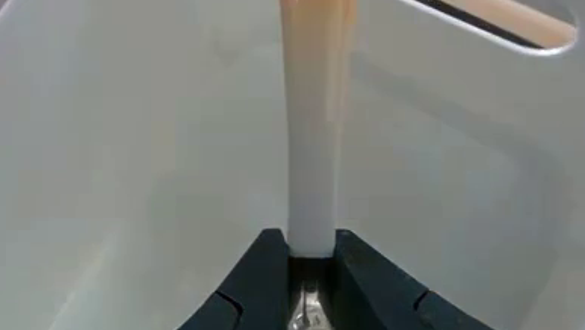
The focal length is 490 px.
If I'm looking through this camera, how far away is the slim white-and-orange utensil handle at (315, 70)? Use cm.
About 9.8 cm.
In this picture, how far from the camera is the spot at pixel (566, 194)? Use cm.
About 14.8 cm.
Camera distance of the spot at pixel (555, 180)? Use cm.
About 14.9 cm.
